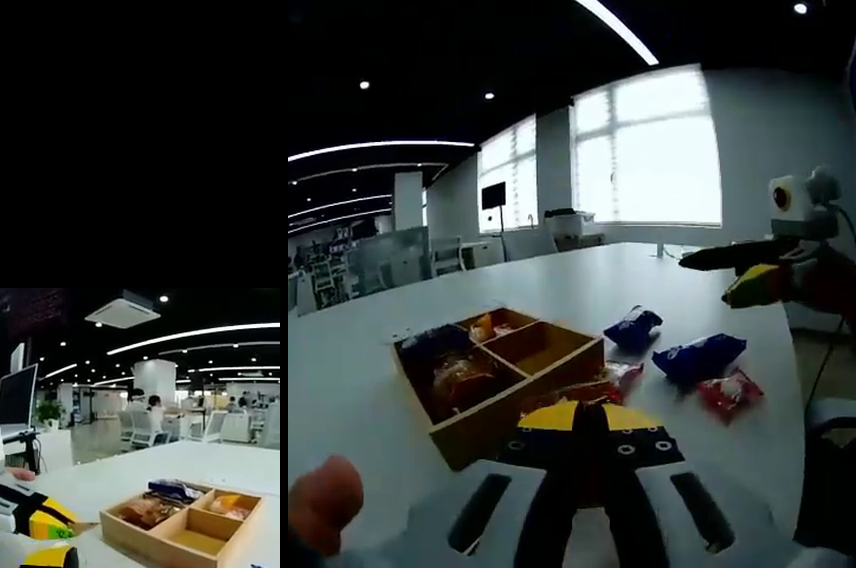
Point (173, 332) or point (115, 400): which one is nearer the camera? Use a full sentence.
Between point (173, 332) and point (115, 400), the one closer to the camera is point (173, 332).

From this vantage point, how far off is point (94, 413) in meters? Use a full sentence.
Seen from the camera, point (94, 413) lies at a depth of 5.58 m.

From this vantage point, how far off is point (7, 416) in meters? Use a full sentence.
Point (7, 416) sits 0.86 m from the camera.

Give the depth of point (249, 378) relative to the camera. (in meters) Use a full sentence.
The distance from the camera to point (249, 378) is 4.95 m.

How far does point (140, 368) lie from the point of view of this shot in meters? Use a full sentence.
Point (140, 368) sits 5.37 m from the camera.

